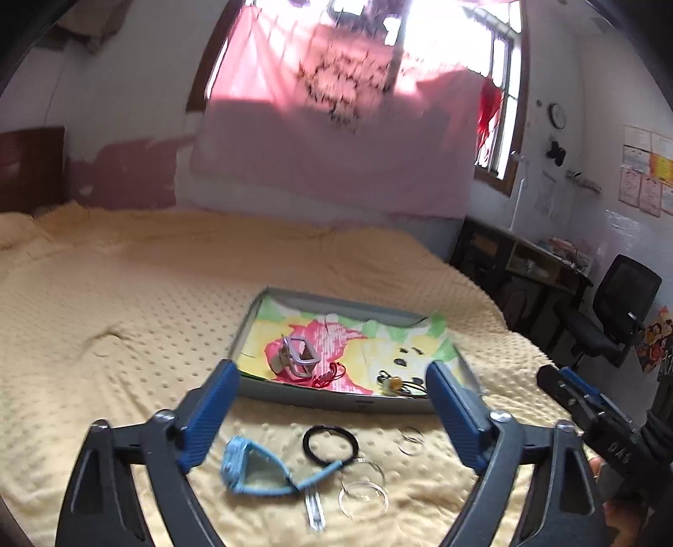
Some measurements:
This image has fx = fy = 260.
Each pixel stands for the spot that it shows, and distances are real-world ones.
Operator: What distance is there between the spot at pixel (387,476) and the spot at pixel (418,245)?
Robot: 0.93 metres
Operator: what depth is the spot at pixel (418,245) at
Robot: 1.01 metres
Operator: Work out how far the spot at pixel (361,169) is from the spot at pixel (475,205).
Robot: 0.67 metres
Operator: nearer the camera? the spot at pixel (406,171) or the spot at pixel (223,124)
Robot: The spot at pixel (223,124)
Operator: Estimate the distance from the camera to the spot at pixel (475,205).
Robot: 1.21 metres
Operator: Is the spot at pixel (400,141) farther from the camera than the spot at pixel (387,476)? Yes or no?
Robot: Yes
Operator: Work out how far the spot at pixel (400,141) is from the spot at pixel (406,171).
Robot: 0.15 metres
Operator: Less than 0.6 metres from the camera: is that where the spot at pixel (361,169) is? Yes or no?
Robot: No
